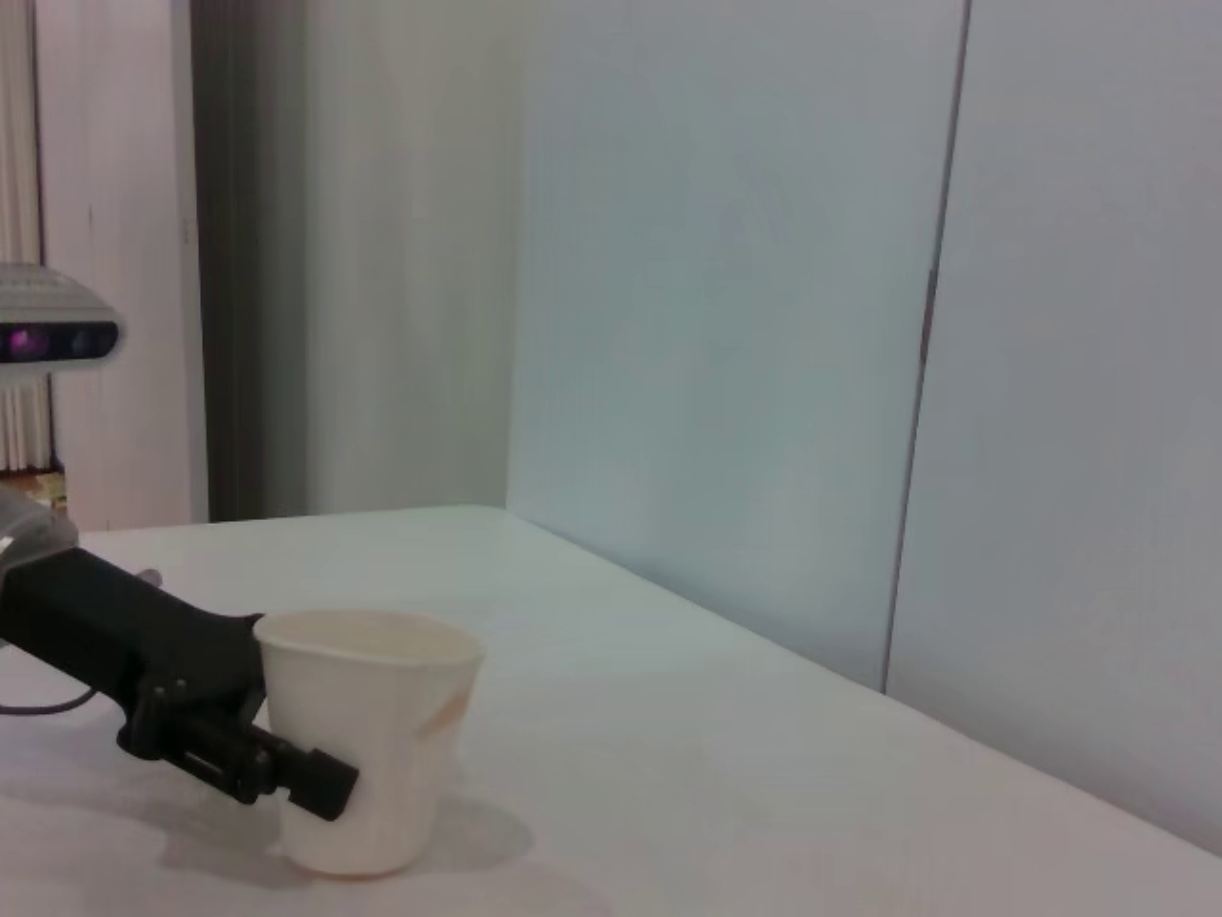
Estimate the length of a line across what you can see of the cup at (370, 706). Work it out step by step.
Physical size: about 9.6 cm
Edge pixels: (370, 610), (370, 875)
Size in the image = 875 - 610 = 265 px
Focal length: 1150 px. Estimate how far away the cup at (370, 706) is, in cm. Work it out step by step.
Depth = focal length * physical size / size in the image = 1150 * 9.6 / 265 = 41.7 cm
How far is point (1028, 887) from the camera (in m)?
0.435
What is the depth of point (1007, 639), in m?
0.534
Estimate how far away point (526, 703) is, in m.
0.565
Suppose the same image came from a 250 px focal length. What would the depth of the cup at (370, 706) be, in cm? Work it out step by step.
Depth = focal length * physical size / size in the image = 250 * 9.6 / 265 = 9.1 cm
